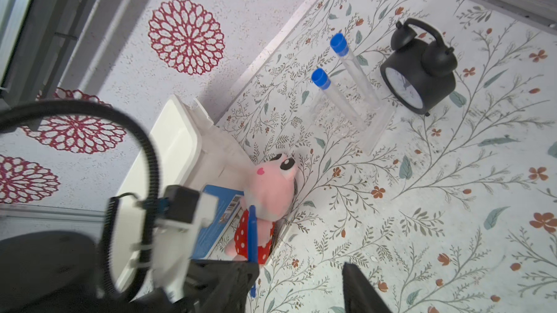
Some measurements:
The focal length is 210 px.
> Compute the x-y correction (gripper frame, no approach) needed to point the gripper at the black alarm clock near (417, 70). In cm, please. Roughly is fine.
14 right / 6 up
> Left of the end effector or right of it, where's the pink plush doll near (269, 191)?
left
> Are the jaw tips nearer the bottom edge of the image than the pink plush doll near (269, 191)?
yes
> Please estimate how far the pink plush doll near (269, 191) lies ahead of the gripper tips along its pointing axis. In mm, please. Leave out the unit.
216
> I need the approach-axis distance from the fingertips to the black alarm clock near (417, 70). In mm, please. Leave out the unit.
192
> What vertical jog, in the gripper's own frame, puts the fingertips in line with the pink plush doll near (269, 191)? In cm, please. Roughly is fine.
11 down
